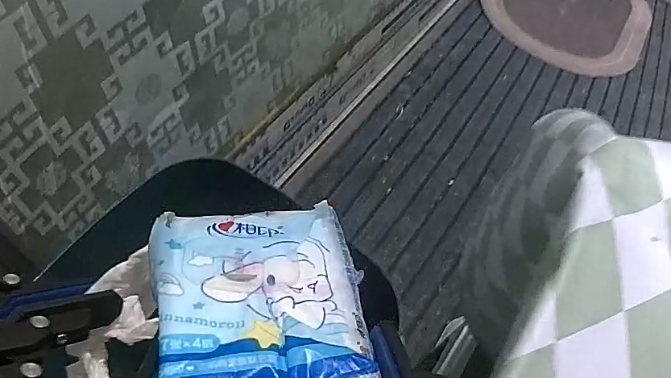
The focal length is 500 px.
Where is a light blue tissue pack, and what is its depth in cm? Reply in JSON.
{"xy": [265, 342], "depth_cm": 10.4}
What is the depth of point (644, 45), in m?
0.811
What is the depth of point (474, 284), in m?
0.292
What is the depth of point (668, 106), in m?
0.718
